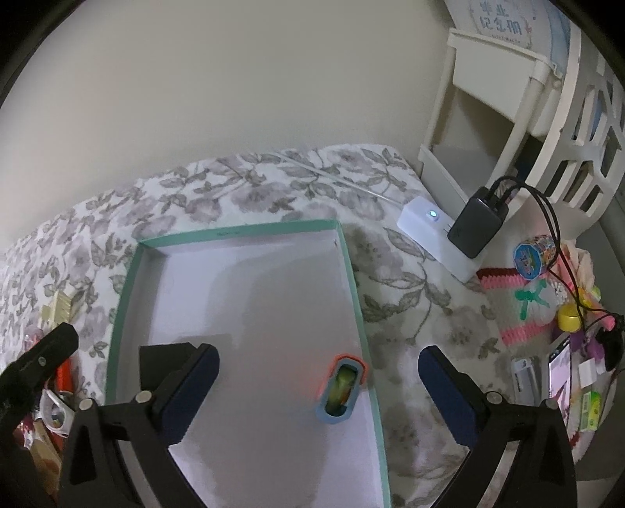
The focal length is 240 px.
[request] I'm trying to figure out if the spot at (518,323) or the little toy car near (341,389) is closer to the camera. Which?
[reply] little toy car near (341,389)
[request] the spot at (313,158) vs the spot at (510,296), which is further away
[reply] spot at (313,158)
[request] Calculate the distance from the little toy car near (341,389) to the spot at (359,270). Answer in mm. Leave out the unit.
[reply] 145
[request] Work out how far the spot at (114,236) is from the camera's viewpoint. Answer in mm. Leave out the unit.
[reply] 257
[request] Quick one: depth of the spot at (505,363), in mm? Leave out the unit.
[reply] 189
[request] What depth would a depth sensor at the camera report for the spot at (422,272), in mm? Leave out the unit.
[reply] 247
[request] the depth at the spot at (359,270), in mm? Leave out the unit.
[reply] 245
